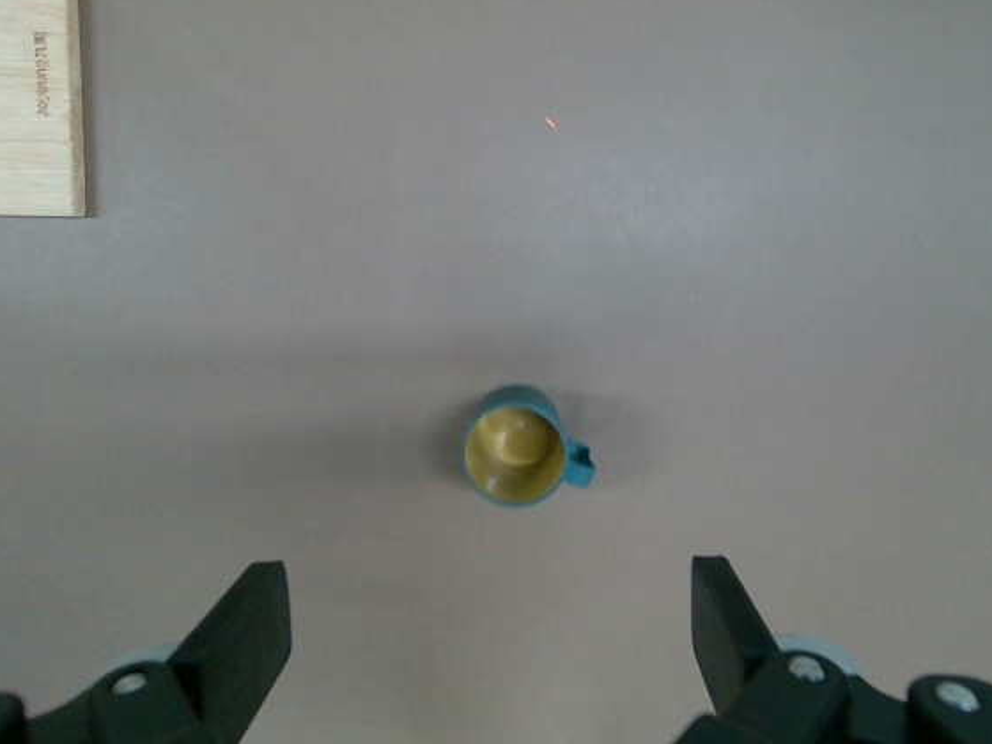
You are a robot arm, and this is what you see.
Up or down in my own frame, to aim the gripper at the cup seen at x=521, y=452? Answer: Down.
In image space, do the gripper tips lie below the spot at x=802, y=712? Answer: No.
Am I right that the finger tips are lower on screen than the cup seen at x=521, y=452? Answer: Yes.
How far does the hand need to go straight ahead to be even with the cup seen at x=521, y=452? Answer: About 43.2 centimeters.
